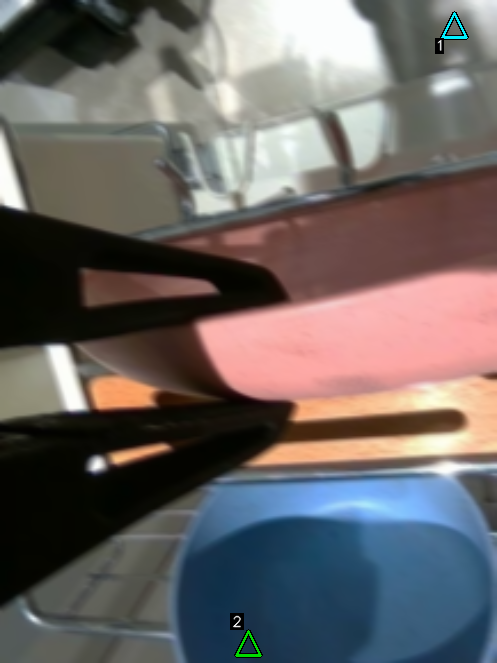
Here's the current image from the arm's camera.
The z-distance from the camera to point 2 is 0.246m.
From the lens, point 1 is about 0.663m away.
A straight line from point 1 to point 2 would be 0.674m long.
